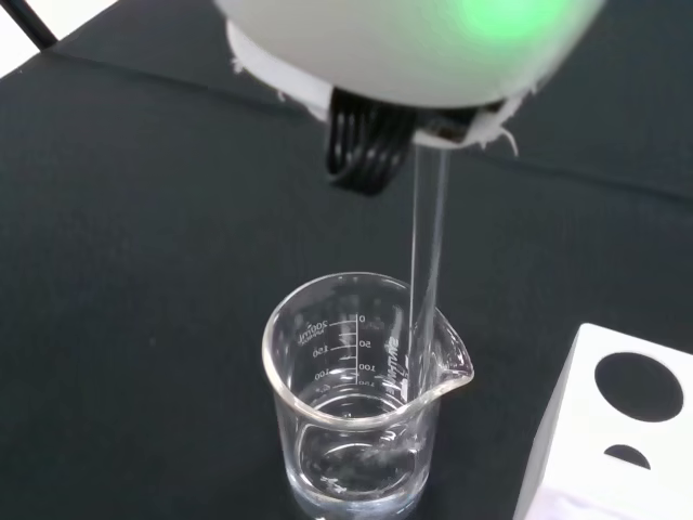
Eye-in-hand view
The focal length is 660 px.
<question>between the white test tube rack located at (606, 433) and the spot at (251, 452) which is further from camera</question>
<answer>the spot at (251, 452)</answer>
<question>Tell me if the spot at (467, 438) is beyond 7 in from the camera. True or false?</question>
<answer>true</answer>
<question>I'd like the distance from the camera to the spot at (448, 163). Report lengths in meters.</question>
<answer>roughly 0.449 m</answer>
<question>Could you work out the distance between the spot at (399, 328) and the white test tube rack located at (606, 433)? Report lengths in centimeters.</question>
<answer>roughly 8.5 cm</answer>
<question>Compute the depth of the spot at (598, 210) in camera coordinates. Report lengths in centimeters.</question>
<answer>roughly 42.5 cm</answer>
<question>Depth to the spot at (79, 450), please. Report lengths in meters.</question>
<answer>roughly 0.310 m</answer>
